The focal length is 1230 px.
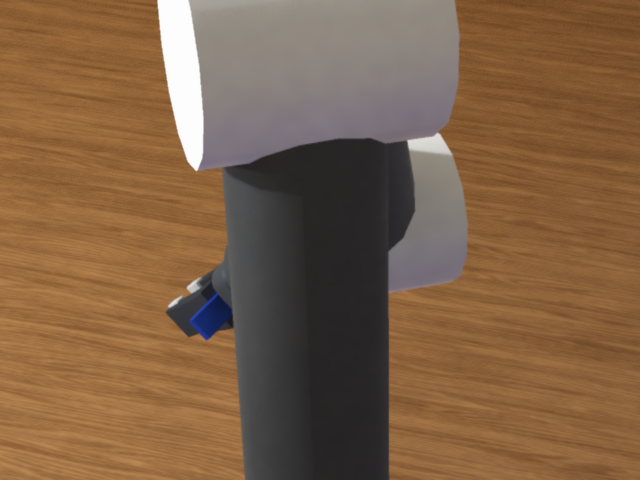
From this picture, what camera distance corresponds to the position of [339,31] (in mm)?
381

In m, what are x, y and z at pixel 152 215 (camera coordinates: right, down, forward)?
(-0.298, -0.044, 2.187)

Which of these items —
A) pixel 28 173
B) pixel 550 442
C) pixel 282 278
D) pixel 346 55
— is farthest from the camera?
pixel 28 173

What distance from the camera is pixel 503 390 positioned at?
1.887 m

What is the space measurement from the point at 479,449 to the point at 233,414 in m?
0.366

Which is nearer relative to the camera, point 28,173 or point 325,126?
point 325,126

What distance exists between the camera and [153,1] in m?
2.770

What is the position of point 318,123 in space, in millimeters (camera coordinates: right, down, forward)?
(0, -37, 395)

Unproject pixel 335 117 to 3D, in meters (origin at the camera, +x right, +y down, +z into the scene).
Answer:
(0.005, -0.039, 0.395)

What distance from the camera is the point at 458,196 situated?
0.579 metres

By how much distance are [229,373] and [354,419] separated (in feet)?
4.761

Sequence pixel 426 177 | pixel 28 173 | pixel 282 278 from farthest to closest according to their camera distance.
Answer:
pixel 28 173, pixel 426 177, pixel 282 278

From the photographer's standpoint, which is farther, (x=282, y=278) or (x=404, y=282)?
(x=404, y=282)

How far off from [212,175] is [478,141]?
1.718ft

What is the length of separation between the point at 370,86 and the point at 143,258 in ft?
5.705

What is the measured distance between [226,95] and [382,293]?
4.31 inches

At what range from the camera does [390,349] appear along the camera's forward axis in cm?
194.8

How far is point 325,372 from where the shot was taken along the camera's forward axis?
1.466 feet

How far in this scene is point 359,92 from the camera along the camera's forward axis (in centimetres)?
39.0

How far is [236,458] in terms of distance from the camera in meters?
1.770

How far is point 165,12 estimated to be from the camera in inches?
16.63

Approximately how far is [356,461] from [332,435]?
0.018m

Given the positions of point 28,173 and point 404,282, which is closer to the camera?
point 404,282
